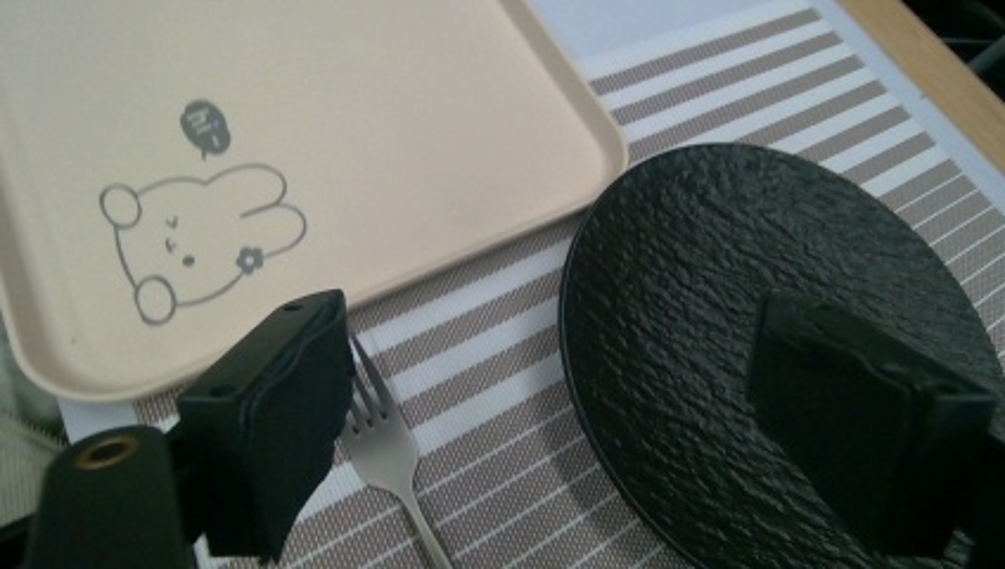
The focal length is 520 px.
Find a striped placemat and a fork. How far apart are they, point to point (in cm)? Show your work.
Striped placemat: pixel (752, 77), depth ≈ 32.2 cm
Fork: pixel (378, 442), depth ≈ 19.8 cm
Difference in the image plane ≈ 28.0 cm
Depth difference = 32.2 - 19.8 = 12.4 cm
Distance = √(difference in the image plane² + depth difference²) = √(28.0² + 12.4²) = 30.6 cm
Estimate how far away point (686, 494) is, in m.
0.197
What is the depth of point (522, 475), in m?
0.205
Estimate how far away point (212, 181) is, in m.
0.228
